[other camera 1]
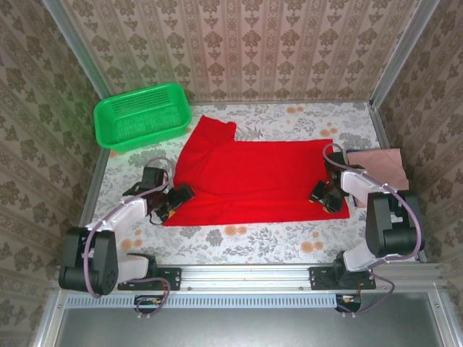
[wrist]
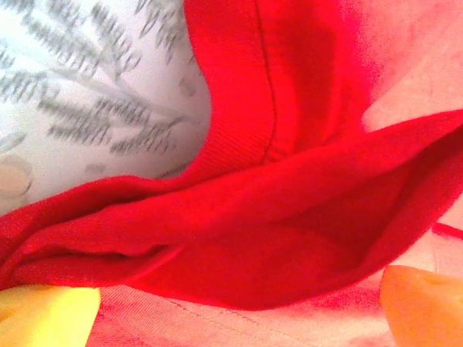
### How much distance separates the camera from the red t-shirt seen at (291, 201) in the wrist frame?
0.097 metres

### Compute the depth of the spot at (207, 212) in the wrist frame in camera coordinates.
0.088 metres

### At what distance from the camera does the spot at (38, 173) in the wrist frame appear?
0.081 metres

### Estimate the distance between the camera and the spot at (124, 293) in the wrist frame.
0.100 metres

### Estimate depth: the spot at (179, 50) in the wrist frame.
0.089 metres

